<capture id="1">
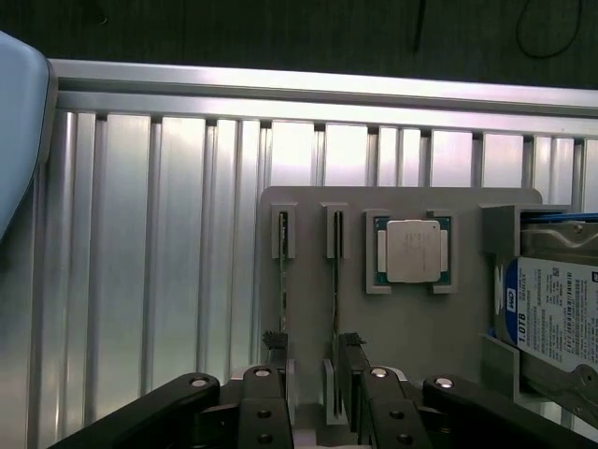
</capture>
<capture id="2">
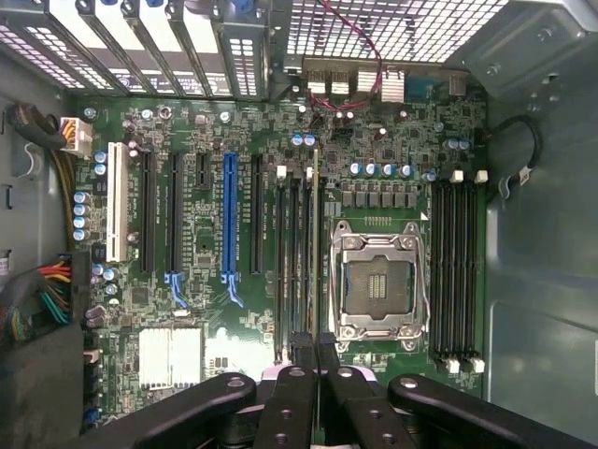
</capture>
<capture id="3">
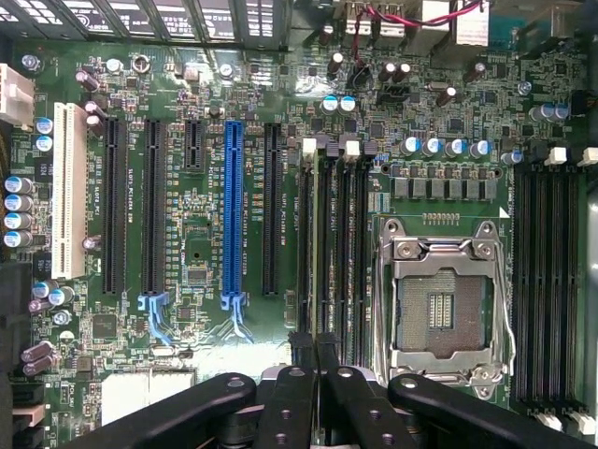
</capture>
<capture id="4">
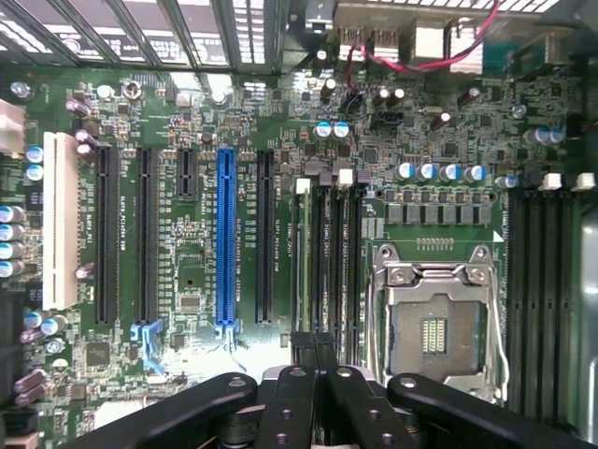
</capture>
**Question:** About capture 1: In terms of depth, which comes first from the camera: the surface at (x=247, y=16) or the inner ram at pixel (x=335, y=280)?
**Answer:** inner ram at pixel (x=335, y=280)

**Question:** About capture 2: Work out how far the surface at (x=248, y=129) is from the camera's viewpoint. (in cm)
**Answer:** 28.5

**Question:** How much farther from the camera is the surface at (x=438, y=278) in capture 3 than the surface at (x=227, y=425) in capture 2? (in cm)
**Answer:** 11.3

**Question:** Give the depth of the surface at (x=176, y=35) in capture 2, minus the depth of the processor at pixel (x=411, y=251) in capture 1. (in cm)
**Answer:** -6.1

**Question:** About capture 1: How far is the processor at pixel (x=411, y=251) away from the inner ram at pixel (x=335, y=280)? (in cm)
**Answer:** 5.5

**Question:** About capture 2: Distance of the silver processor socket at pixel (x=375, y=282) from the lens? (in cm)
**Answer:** 29.0

